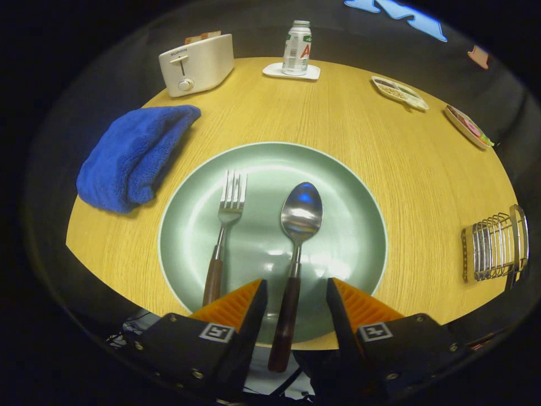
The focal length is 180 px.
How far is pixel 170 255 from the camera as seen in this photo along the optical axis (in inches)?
5.68

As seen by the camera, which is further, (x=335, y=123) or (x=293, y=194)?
(x=335, y=123)

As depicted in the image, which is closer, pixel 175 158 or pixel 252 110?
pixel 175 158

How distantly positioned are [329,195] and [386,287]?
0.428 ft

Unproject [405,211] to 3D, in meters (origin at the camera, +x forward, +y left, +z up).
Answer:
(0.176, -0.163, -0.012)

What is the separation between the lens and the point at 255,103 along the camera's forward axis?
0.270 m

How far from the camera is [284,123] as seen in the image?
24.5 centimetres

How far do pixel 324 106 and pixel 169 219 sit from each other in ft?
1.001

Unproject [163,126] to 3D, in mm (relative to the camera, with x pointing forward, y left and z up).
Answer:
(167, 132, 101)

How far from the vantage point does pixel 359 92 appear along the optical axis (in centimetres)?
30.6

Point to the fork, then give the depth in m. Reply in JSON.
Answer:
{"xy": [230, 213], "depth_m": 0.175}

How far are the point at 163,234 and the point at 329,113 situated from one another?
30.6 cm

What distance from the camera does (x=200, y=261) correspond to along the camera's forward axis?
0.158m

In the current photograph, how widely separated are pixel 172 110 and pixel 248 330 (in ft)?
0.846

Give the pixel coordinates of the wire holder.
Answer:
(492,245)

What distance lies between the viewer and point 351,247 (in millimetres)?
155

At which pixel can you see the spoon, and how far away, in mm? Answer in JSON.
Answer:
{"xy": [298, 242], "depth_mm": 157}

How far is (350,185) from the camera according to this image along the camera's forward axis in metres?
0.169

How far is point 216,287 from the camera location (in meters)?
0.131

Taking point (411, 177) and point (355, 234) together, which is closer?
point (355, 234)

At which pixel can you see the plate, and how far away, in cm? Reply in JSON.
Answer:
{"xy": [351, 198], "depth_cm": 16.9}
